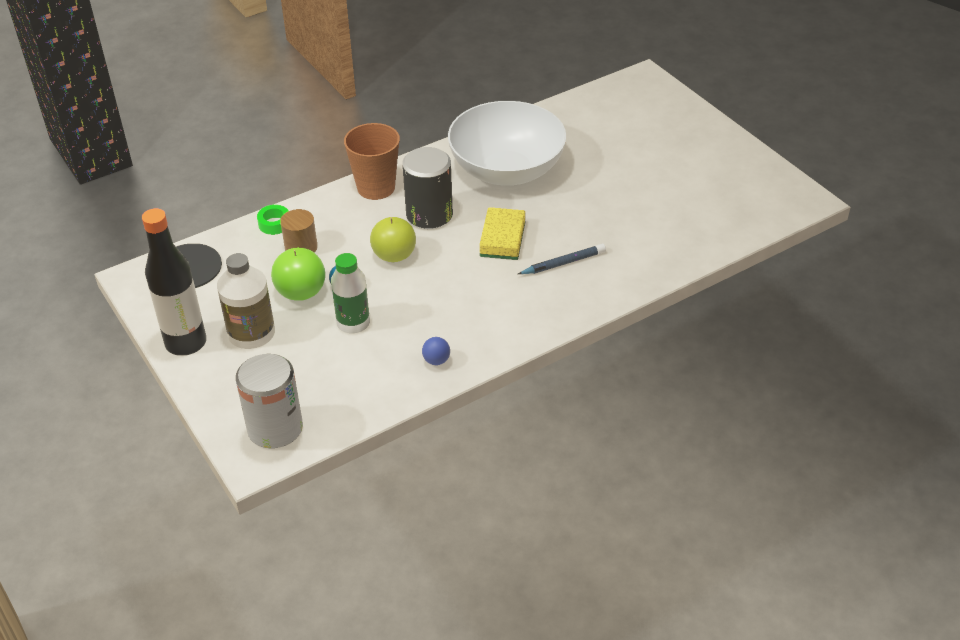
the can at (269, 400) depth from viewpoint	1.6 meters
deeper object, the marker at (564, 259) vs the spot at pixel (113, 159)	the spot at pixel (113, 159)
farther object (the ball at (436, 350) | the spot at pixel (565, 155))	the spot at pixel (565, 155)
